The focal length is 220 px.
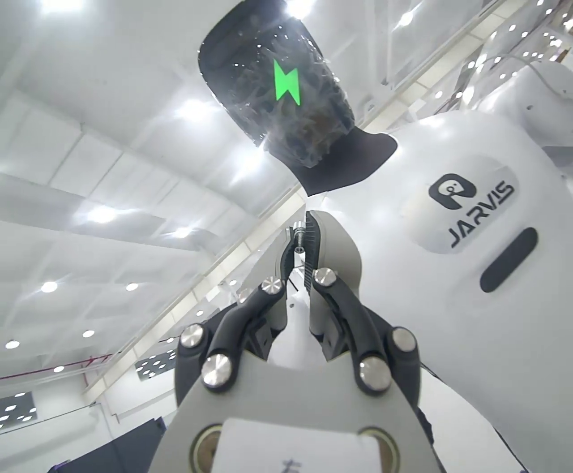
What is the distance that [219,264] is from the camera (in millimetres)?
5848

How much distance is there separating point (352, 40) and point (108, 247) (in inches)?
247.55

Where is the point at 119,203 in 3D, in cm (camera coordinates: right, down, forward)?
(-359.4, -49.1, 416.7)

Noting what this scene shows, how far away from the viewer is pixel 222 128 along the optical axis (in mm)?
3809

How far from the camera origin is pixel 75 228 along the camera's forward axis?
4.07m

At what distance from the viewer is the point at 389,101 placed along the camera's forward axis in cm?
457.6

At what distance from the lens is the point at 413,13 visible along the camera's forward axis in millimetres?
3396

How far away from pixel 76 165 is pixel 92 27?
7.324 feet

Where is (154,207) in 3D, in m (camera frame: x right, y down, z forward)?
(-3.045, -0.435, 4.524)

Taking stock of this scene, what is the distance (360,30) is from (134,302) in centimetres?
826.2

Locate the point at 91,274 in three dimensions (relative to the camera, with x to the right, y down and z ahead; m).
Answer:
(-4.687, 1.086, 4.573)

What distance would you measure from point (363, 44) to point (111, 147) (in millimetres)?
4745

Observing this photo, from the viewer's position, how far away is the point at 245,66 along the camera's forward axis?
25.3 centimetres

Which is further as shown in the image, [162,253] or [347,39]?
[162,253]

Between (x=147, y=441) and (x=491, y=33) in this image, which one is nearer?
(x=147, y=441)

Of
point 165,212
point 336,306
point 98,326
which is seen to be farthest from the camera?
point 98,326

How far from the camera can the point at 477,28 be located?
3735 mm

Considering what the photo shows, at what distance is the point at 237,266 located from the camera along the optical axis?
5.68 meters

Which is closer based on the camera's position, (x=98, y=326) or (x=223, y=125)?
(x=223, y=125)

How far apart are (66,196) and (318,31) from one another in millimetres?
5368

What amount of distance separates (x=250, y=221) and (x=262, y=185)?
123.6 cm

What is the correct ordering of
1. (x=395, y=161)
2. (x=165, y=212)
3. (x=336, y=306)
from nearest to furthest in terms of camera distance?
(x=336, y=306), (x=395, y=161), (x=165, y=212)

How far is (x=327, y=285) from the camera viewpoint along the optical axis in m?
0.09
